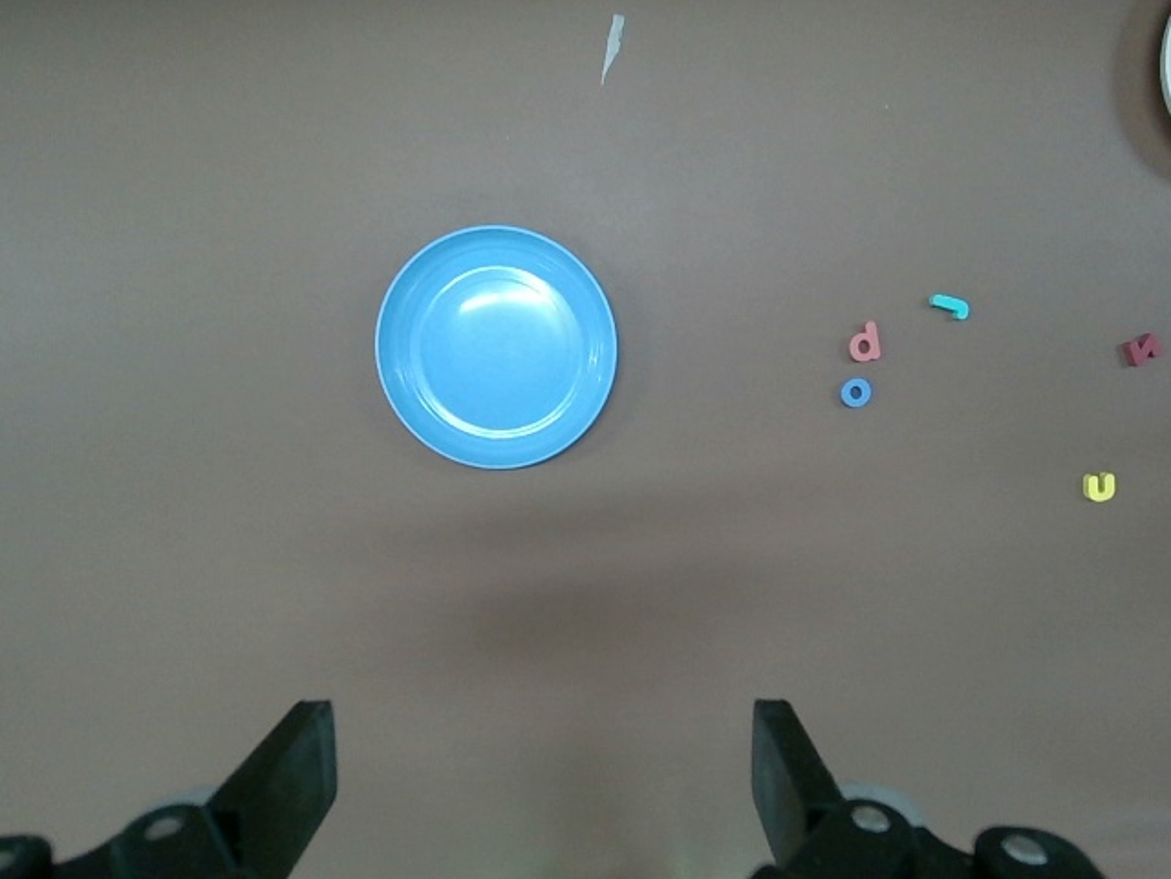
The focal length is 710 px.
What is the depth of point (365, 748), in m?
0.663
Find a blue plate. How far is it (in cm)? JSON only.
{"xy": [494, 337], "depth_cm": 59.8}
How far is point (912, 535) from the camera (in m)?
0.631
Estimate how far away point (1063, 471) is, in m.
0.622
